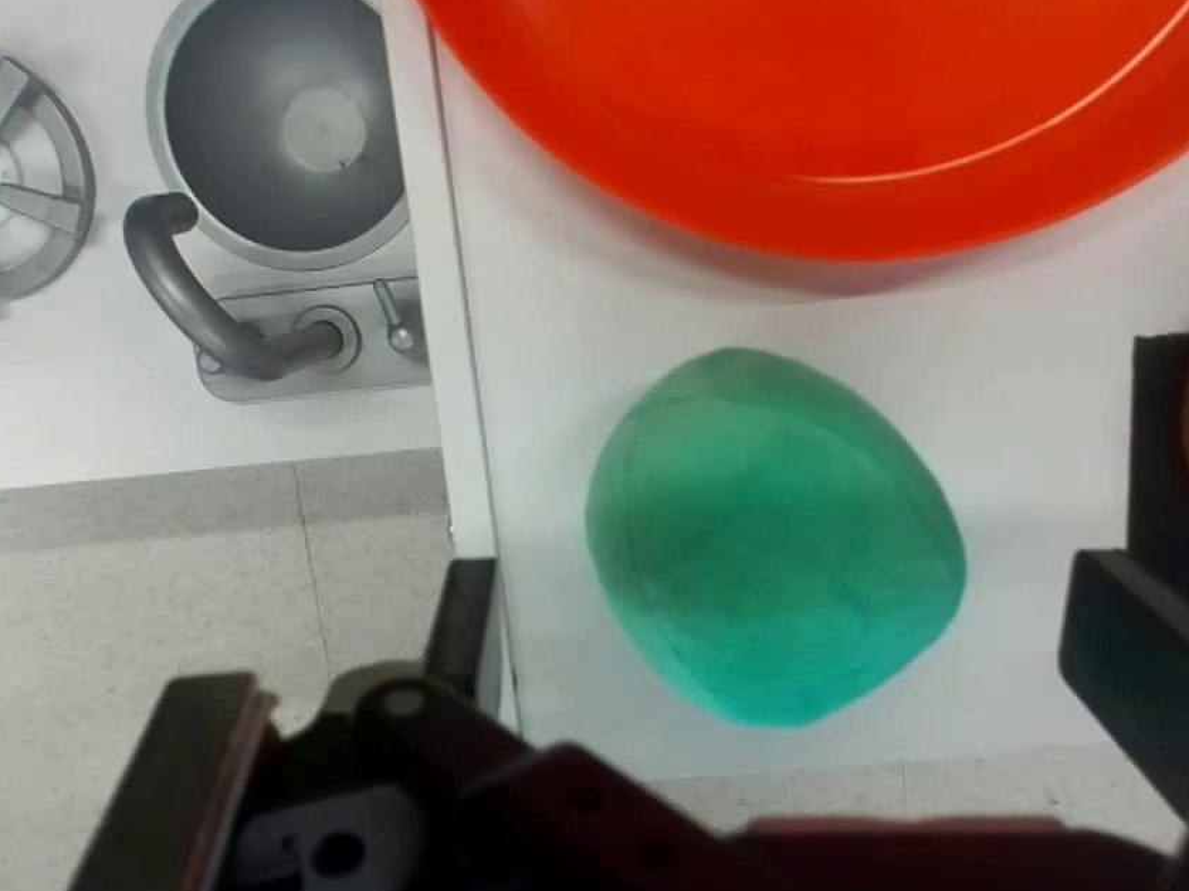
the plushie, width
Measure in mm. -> 57 mm
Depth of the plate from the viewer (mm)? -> 196 mm
